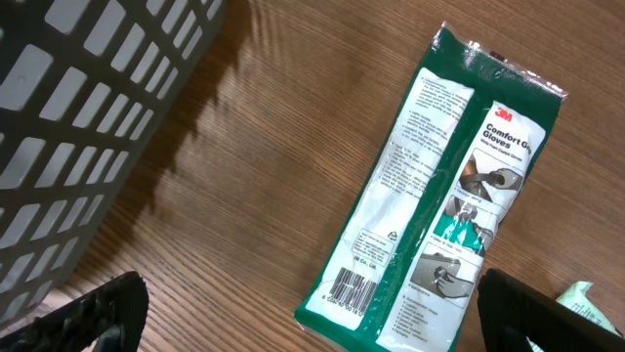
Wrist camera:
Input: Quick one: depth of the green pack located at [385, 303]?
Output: 10.7 inches
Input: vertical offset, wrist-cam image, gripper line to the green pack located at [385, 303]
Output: 5.7 inches down
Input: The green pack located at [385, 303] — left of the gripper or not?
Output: nope
